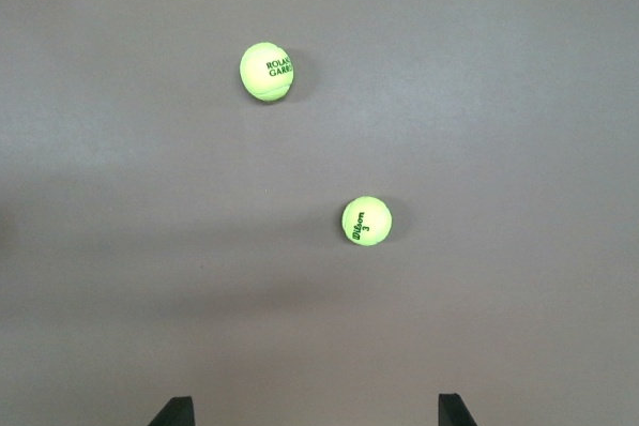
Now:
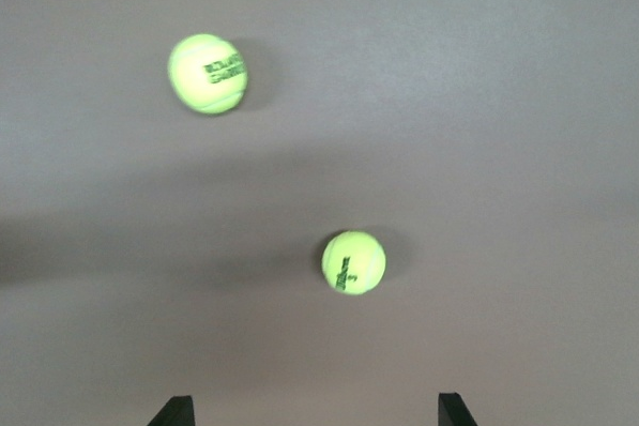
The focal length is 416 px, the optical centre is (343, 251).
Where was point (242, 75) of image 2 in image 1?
[291, 72]
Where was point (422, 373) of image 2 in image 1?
[418, 324]
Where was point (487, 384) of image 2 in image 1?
[472, 338]
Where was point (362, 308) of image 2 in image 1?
[371, 264]
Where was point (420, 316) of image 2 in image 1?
[417, 273]
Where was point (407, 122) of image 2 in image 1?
[411, 115]
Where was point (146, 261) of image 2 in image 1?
[202, 216]
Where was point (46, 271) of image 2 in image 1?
[122, 221]
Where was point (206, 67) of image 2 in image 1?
[267, 64]
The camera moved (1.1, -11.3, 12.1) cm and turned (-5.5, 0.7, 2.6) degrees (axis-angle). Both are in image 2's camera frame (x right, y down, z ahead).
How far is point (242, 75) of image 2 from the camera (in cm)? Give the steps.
Same point in image 1: (291, 72)
Lens distortion: small
Corrected for the turn = (291, 72) rotated by (5.5, -0.7, -2.6) degrees = (274, 25)
Disparity in y = 25 − 75 = -50 px
Pixels from centre = 25 − 251 = -226 px
Depth = (focal length × move down − pixels from centre × move ahead) ÷ disparity = (416 × (-11.3) − (-226) × 12.1) ÷ (-50) = (-4700.8 − (-2734.6)) ÷ (-50) = -1966.2 ÷ (-50) = 39.3 cm
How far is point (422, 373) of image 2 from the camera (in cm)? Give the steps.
Same point in image 1: (418, 324)
Lens distortion: small
Corrected for the turn = (418, 324) rotated by (5.5, -0.7, -2.6) degrees = (414, 280)
Disparity in y = 280 − 373 = -93 px
Pixels from centre = 280 − 251 = 29 px
Depth = (focal length × move down − pixels from centre × move ahead) ÷ disparity = (416 × (-11.3) − 29 × 12.1) ÷ (-93) = (-4700.8 − 350.9) ÷ (-93) = -5051.7 ÷ (-93) = 54.3 cm
